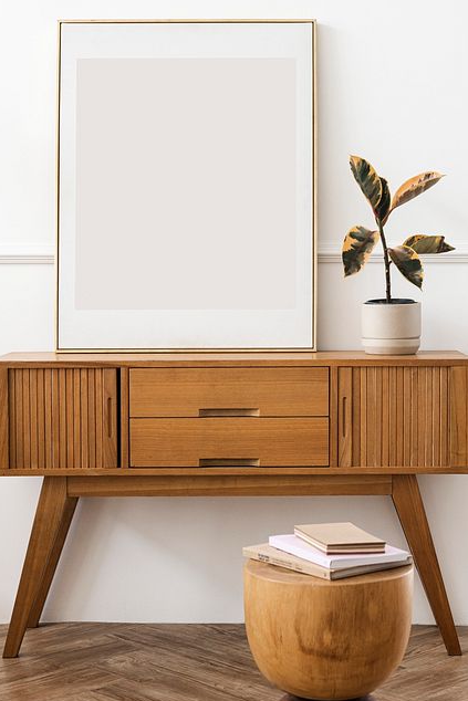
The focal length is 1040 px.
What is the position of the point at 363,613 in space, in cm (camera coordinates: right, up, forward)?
(20, -41, 163)

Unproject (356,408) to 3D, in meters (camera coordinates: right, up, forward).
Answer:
(0.31, -0.15, 2.61)

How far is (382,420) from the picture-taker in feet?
8.57

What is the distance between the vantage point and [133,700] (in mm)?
2363

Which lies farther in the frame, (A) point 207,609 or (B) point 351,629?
(A) point 207,609

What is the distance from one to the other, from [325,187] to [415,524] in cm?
97

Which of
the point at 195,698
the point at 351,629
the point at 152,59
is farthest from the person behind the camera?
the point at 152,59

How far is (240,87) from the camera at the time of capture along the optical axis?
2896mm

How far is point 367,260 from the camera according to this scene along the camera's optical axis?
2699mm

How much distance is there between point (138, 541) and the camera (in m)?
2.99

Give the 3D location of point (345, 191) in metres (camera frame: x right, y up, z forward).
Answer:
(0.32, 0.45, 2.93)

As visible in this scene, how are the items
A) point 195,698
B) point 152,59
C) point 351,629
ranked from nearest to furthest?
point 351,629 → point 195,698 → point 152,59

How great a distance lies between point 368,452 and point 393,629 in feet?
3.19

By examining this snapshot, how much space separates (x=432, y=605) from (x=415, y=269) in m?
0.89

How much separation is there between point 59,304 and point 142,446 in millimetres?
538

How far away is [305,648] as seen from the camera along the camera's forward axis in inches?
63.9

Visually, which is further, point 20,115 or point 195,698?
point 20,115

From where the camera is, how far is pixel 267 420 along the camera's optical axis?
260cm

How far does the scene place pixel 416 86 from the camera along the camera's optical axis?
2.92 metres

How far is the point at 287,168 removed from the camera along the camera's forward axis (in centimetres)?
289

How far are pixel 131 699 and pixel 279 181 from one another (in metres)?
1.41

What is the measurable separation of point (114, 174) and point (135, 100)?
0.71ft

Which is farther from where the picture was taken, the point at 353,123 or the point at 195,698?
the point at 353,123
